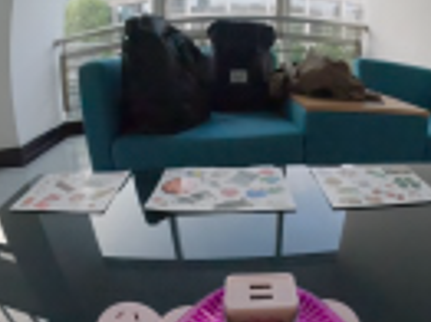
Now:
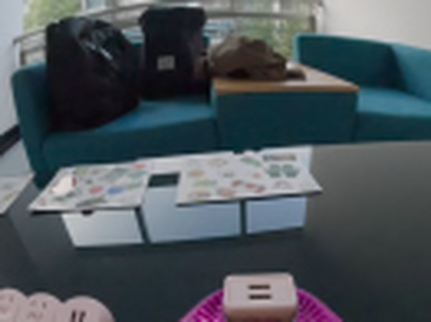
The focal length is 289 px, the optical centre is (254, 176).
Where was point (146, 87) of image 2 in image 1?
[216, 99]
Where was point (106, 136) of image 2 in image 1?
[190, 143]
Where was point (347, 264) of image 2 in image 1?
out of view
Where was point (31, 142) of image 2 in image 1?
[98, 143]
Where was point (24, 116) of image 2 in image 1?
[92, 115]
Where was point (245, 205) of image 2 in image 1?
[392, 211]
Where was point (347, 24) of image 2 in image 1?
[393, 50]
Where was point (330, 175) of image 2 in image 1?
out of view
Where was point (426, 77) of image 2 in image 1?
out of view
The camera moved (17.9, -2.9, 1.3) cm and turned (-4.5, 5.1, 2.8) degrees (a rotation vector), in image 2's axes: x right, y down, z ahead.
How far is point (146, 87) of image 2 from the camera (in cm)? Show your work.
Match in image 1: (216, 99)
Lens distortion: too large to triangulate
Depth ≈ 113.8 cm
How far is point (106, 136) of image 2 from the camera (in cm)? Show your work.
Match in image 1: (190, 143)
Lens distortion: too large to triangulate
Depth ≈ 78.0 cm
